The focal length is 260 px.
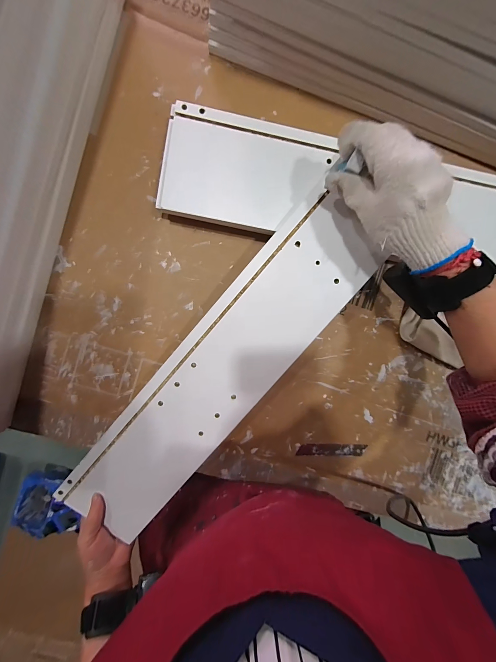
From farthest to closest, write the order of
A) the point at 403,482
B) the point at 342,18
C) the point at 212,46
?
the point at 403,482 > the point at 212,46 > the point at 342,18

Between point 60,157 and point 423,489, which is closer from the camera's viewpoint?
point 60,157

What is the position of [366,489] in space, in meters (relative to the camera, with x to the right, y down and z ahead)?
(0.172, 0.230, 0.376)

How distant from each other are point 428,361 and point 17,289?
0.527 meters

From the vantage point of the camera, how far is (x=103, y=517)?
335 millimetres

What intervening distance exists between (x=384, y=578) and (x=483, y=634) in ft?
0.154

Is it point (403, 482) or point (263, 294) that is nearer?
point (263, 294)

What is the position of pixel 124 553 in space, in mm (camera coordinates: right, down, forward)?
(-162, 292, 341)

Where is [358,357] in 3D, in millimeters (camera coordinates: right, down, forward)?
(155, 37, 364)

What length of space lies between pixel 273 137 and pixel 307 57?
0.100m

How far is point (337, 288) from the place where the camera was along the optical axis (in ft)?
1.023

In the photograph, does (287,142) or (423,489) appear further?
(423,489)

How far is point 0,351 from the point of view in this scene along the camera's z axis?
29.0 cm

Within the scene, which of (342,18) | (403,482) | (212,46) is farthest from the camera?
(403,482)

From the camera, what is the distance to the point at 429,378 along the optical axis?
1.227ft

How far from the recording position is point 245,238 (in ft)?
1.124

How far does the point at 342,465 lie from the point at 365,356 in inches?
6.22

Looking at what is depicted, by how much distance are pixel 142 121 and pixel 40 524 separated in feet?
4.389

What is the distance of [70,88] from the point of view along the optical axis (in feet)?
0.908

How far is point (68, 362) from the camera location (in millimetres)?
336

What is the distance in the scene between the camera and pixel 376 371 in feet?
1.203

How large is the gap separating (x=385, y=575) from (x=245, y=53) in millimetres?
521

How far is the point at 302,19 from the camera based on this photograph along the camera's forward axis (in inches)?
10.70
